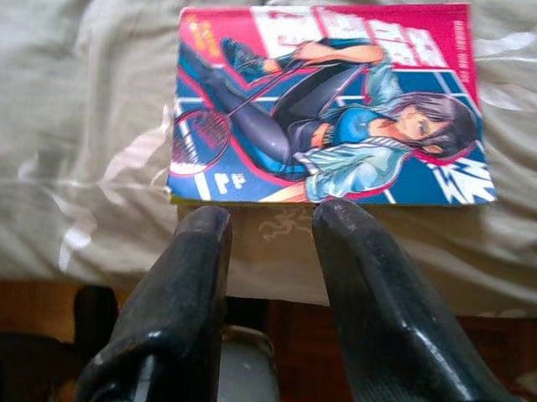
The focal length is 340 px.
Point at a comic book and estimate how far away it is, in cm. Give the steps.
Location: (306, 104)
Edges: (175, 104), (477, 104)
Span in the image = 477 - 175 = 302 px
Actual span ≈ 21.6 cm
Distance from the camera = focal length * actual span / span in the image = 340 * 21.6 / 302 = 24.3 cm
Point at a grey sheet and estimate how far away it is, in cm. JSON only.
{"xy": [88, 66], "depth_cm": 26.6}
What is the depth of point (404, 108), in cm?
23.6
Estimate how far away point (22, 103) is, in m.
0.264
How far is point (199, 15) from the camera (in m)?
0.256
